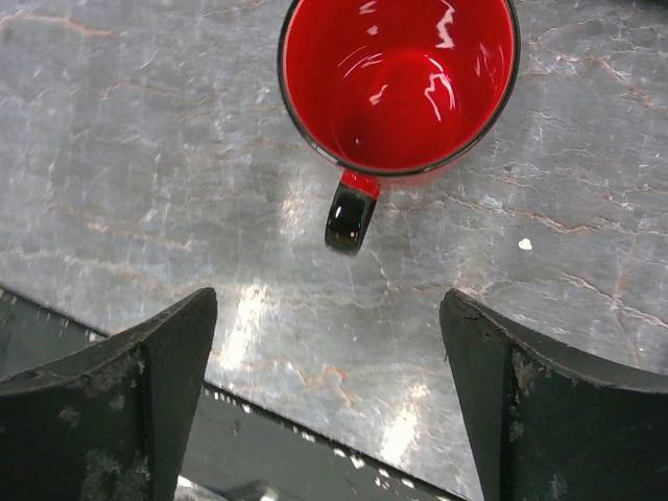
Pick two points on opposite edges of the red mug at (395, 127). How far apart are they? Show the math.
Physical size ≈ 7.0 cm
Opposite edges: (296, 127), (490, 127)
Size in pixels = 490 - 296 = 194 px
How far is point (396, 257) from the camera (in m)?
0.24
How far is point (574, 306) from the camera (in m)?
0.22
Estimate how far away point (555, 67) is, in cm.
21.9
